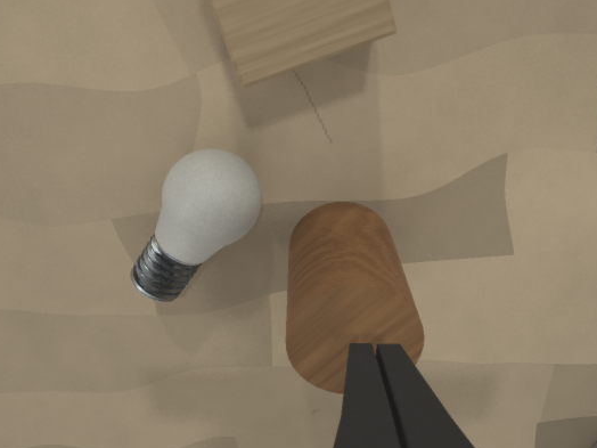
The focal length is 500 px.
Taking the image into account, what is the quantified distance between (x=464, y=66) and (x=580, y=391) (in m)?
0.136

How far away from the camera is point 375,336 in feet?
0.401

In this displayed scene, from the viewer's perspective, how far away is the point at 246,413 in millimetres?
199

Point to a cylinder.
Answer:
[345,293]

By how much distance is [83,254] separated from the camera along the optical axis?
166 millimetres

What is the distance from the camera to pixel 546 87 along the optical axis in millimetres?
141

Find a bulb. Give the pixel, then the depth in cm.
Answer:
(196, 219), 12.9 cm

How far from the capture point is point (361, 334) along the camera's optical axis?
4.80 inches

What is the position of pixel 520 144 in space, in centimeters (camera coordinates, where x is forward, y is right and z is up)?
(14.8, 6.6, 2.4)

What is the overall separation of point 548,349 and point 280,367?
0.098m

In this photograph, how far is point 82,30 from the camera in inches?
5.26

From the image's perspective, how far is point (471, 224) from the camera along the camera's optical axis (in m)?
0.160

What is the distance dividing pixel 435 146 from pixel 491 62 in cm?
2.7

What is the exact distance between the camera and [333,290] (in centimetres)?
11.6

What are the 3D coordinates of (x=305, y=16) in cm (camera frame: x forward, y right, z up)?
(10.0, 0.2, 4.2)
